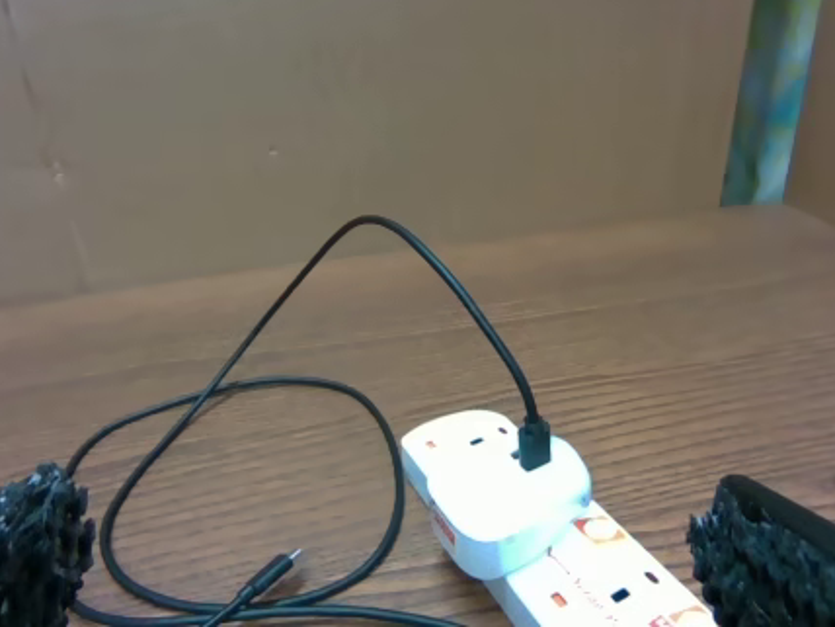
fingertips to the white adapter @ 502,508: 185 mm
